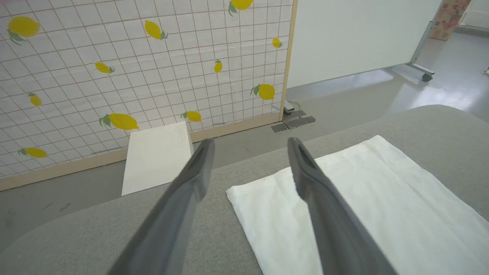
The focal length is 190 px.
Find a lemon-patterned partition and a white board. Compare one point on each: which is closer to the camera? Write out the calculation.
Lemon-patterned partition: pixel (134, 68), depth ~ 60.0 cm
White board: pixel (156, 156), depth ~ 66.3 cm
Depths: 60.0 < 66.3
Closer to the camera: lemon-patterned partition
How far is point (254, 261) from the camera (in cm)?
23.4
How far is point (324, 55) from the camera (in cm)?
101.0
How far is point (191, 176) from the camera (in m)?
0.08
